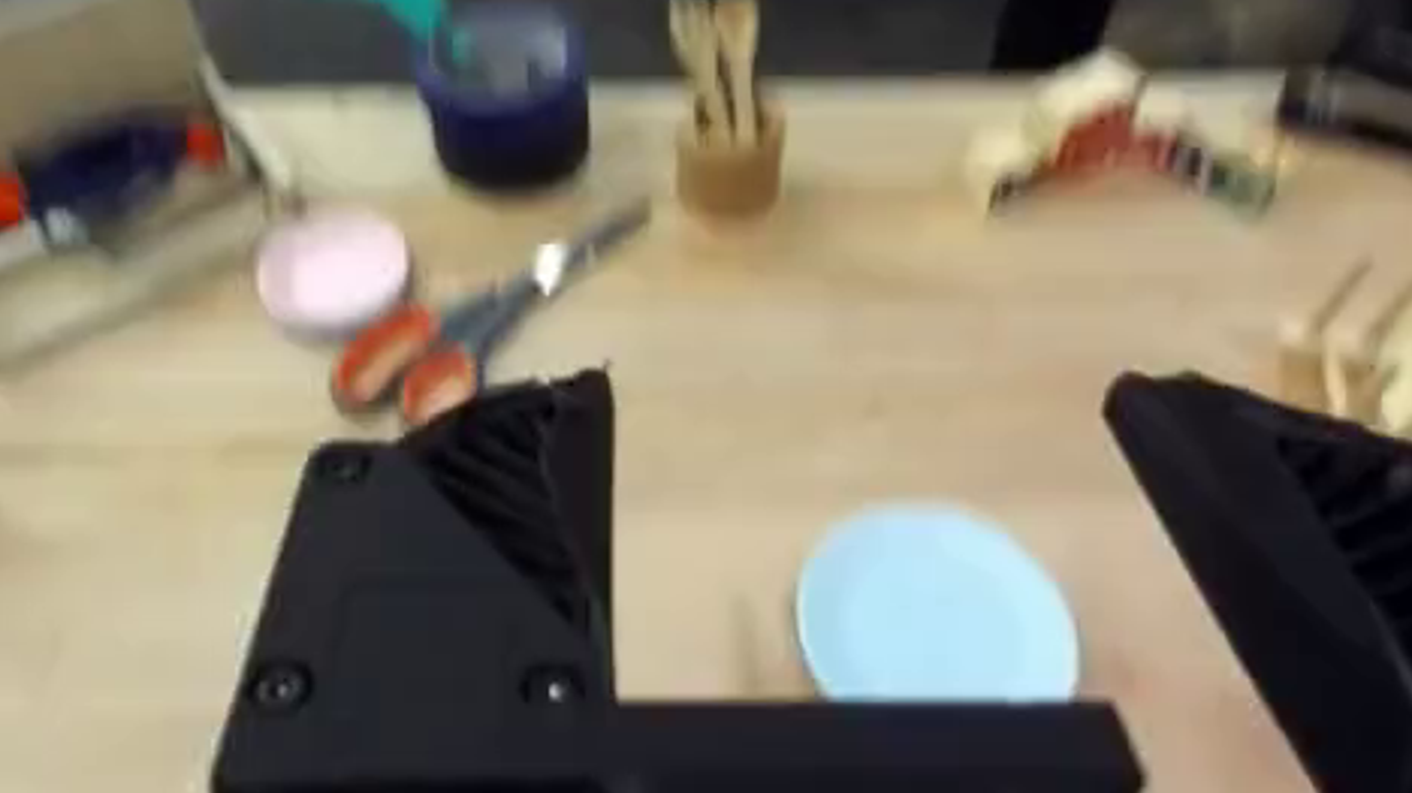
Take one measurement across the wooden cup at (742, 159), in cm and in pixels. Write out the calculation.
Real size ≈ 5.6 cm
Opposite edges: (677, 159), (779, 159)
Size in pixels = 779 - 677 = 102 px
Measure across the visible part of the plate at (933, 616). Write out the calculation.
Real size ≈ 11.2 cm
Opposite edges: (798, 603), (1063, 603)
Size in pixels = 1063 - 798 = 265 px
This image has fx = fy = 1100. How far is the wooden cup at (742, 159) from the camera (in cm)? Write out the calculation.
Distance = focal length * real size / size in pixels = 1100 * 5.6 / 102 = 60.4 cm
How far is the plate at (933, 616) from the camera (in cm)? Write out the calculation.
Distance = focal length * real size / size in pixels = 1100 * 11.2 / 265 = 46.5 cm
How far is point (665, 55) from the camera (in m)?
2.192
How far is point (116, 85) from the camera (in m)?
0.615
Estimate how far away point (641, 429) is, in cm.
53.5
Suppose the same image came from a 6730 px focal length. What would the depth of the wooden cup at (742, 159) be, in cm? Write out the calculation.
Distance = focal length * real size / size in pixels = 6730 * 5.6 / 102 = 369.5 cm
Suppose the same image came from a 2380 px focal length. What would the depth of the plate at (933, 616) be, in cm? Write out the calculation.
Distance = focal length * real size / size in pixels = 2380 * 11.2 / 265 = 100.6 cm
